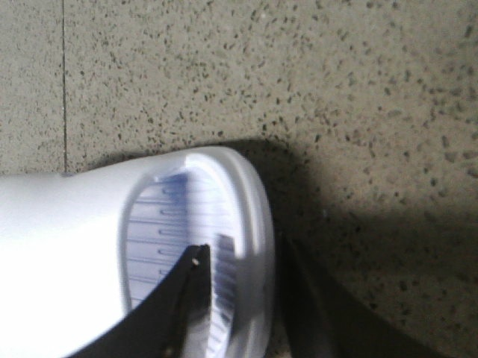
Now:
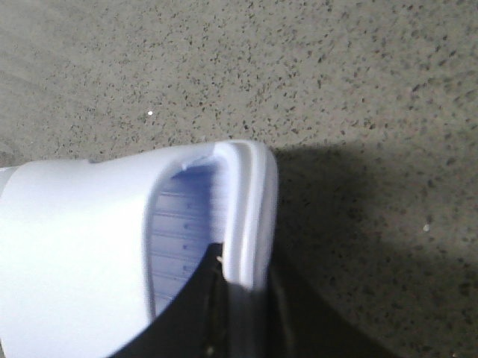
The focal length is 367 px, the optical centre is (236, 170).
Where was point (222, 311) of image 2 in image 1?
on the gripper
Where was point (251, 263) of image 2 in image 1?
moved
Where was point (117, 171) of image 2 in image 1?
moved
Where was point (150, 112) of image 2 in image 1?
out of view
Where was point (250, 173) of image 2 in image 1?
moved
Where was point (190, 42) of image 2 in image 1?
out of view
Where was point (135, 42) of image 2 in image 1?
out of view
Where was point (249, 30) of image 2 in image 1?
out of view
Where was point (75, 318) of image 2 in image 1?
out of view
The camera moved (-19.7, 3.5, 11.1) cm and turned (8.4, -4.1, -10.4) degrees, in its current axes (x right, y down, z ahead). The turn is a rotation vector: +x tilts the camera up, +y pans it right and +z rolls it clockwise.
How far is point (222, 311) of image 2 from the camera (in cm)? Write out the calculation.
In image 1: it moves with the camera, so can't triangulate
Estimated depth ≈ 8.5 cm
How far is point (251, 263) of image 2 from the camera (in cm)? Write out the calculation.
In image 1: it moved, so can't triangulate
Estimated depth ≈ 9.4 cm
